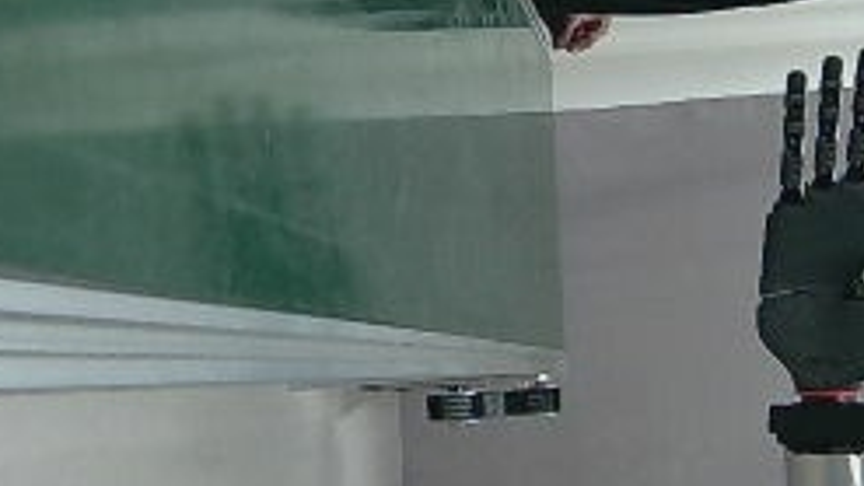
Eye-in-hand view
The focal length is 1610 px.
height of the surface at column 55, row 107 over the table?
It's 0.0 cm up.
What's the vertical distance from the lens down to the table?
The camera is at 10.6 cm.
